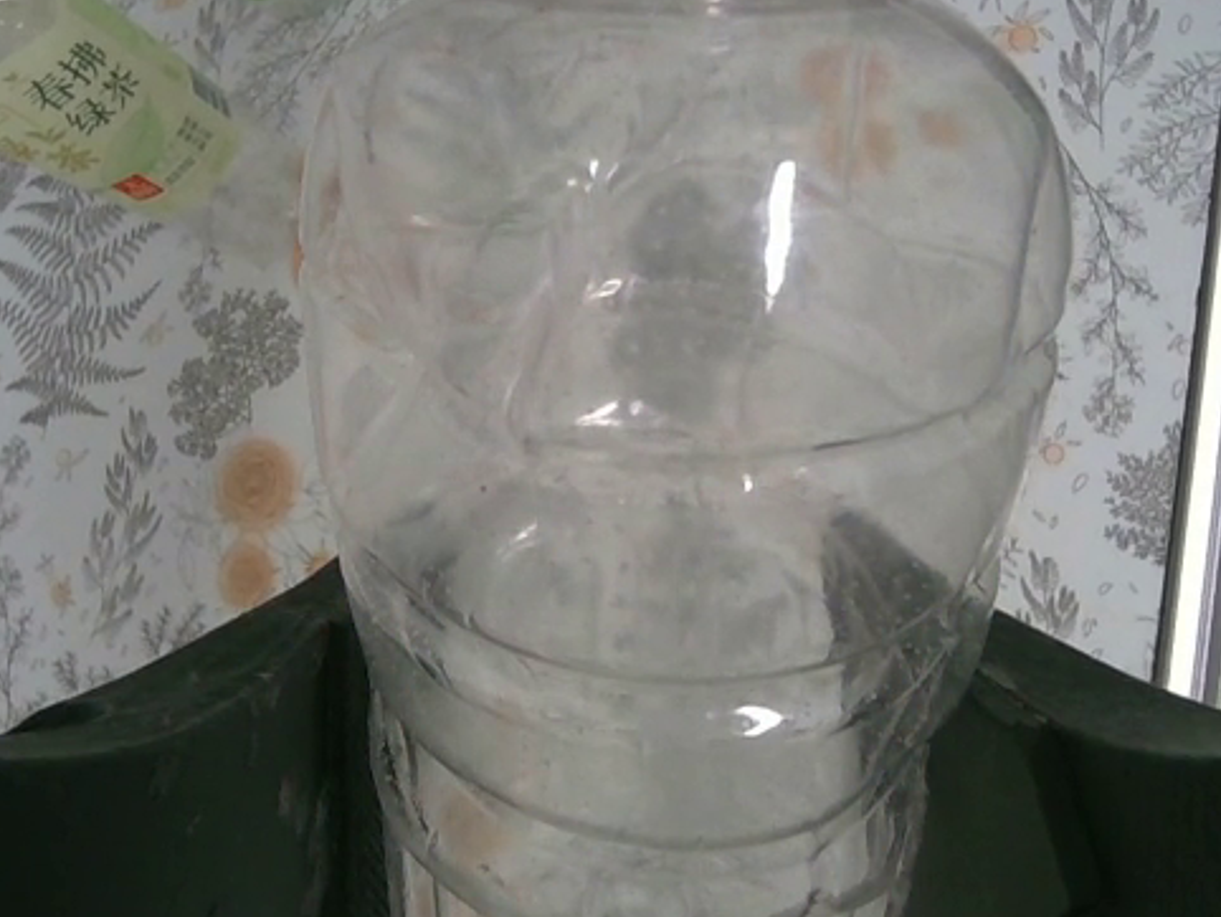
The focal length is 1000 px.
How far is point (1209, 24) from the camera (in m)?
0.390
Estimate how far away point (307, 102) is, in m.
0.472
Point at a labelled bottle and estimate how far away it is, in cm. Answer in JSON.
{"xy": [16, 62], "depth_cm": 30.0}
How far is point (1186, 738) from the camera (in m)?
0.068
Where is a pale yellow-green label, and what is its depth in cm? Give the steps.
Pixel: (94, 102)
Endpoints: (56, 177), (157, 41)
Size in pixels = √((157 - 56)² + (177 - 41)²) = 169 px
Actual size ≈ 6.0 cm
Depth = focal length × actual size / size in pixels = 1000 × 6.0 / 169 = 35.5 cm
